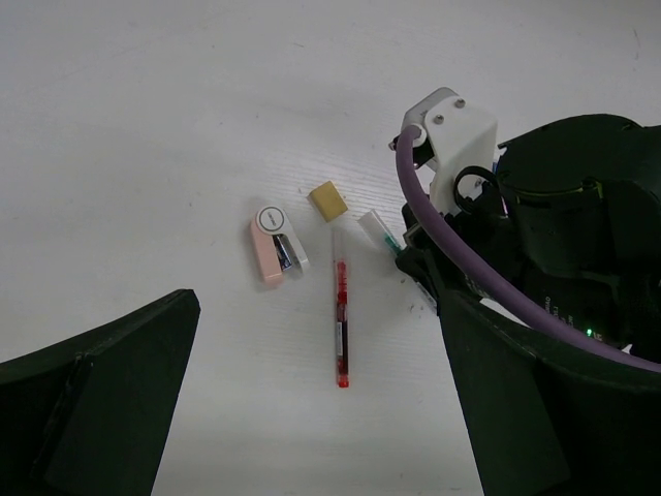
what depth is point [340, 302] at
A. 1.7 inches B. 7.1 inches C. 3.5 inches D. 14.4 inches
D.

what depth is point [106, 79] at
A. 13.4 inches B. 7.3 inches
A.

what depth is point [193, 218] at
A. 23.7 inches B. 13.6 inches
B.

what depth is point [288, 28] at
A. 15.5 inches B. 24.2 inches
A.

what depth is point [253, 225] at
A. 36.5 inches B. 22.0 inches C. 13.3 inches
C.

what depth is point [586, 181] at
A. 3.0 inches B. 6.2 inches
B.

